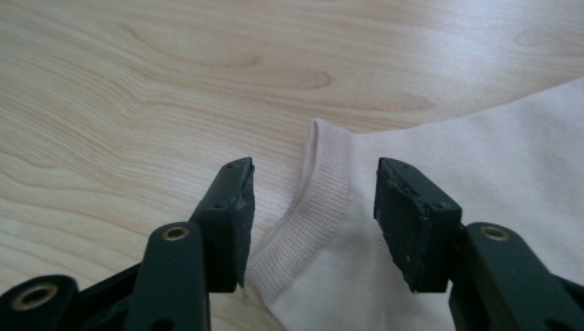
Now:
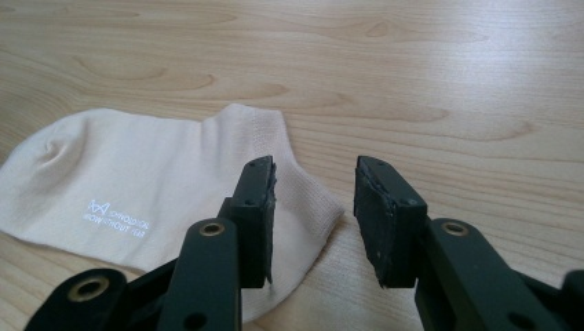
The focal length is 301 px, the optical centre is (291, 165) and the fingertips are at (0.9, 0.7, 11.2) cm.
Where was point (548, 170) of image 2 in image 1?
out of view
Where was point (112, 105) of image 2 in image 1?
[195, 99]
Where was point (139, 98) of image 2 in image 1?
[232, 93]
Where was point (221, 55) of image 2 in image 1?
[331, 47]
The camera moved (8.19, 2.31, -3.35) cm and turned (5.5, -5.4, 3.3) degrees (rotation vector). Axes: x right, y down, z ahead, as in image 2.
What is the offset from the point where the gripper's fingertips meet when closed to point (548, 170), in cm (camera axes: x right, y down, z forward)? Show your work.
In image 1: out of view, so can't triangulate
Depth by eye ≈ 11.8 cm
Right of the camera = (x - centre x) × depth / focal length = (548 - 291) × 11.8 / 301 = 10.1 cm
Down from the camera = (y - centre y) × depth / focal length = (170 - 165) × 11.8 / 301 = 0.2 cm
Offset = (right, down, depth) - fingertips = (10.1, 0.2, 11.8) - (0.9, 0.7, 11.2) = (9.2, -0.5, 0.6) cm
Between the fingers? no
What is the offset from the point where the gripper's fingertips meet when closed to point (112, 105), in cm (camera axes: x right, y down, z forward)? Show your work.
In image 1: (195, 99)
Lens distortion: small
Without the rotation = (195, 99) rotated by (-5.5, 5.4, -3.3) degrees = (224, 135)
Parallax in x = 224 - 112 = 112 px
Pixels from centre = 224 - 291 = -67 px
Depth = (focal length × move right - pixels from centre × move ahead) / parallax = (301 × 8.19 - (-67) × (-3.35)) / 112 = (2465.19 - 224.45) / 112 = 2240.74 / 112 = 20.0 cm
Right of the camera = (x - centre x) × depth / focal length = (112 - 291) × 20.0 / 301 = -11.9 cm
Down from the camera = (y - centre y) × depth / focal length = (105 - 165) × 20.0 / 301 = -4.0 cm
Offset = (right, down, depth) - fingertips = (-11.9, -4.0, 20.0) - (0.9, 0.7, 11.2) = (-12.8, -4.7, 8.8) cm
Between the fingers? no
